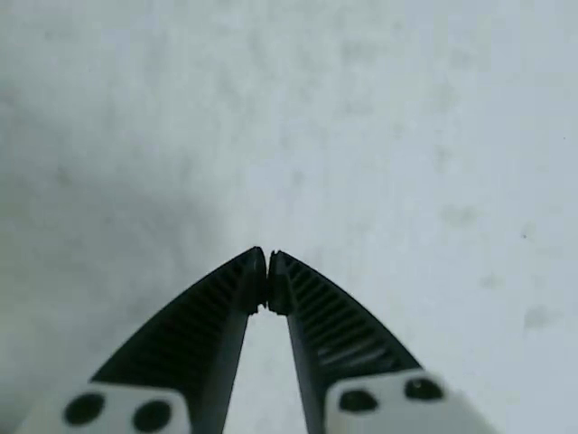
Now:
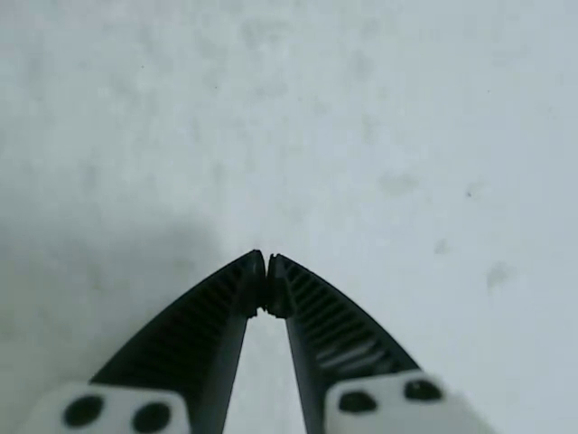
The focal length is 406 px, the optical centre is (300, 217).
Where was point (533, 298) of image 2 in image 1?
[555, 345]
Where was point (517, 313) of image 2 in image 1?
[537, 356]
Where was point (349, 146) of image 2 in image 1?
[405, 172]
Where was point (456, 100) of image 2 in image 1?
[516, 144]
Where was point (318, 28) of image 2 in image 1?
[396, 58]
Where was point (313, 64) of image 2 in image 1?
[386, 91]
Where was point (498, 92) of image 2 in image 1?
[558, 142]
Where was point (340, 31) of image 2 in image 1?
[417, 63]
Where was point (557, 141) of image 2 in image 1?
out of view
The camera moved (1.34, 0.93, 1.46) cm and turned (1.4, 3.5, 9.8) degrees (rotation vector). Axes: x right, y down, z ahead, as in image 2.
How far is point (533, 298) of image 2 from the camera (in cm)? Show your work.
In image 1: (555, 345)
Lens distortion: small
Corrected for the turn = (555, 345) rotated by (-1.4, -3.5, -9.8) degrees = (541, 309)
Shift in y = 309 − 298 = 11 px
Pixels from centre = 309 − 217 = 92 px
Depth = (focal length × move down − pixels from centre × move ahead) / shift = (406 × 0.93 − 92 × 1.46) / 11 = (377.58 − 134.32) / 11 = 243.26 / 11 = 22.1 cm
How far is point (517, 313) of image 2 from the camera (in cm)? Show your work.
In image 1: (537, 356)
Lens distortion: small
Corrected for the turn = (537, 356) rotated by (-1.4, -3.5, -9.8) degrees = (527, 323)
Shift in x = 527 − 517 = 10 px
Pixels from centre = 527 − 300 = 227 px
Depth = (focal length × move right − pixels from centre × move ahead) / shift = (406 × 1.34 − 227 × 1.46) / 10 = (544.04 − 331.42) / 10 = 212.62 / 10 = 21.3 cm
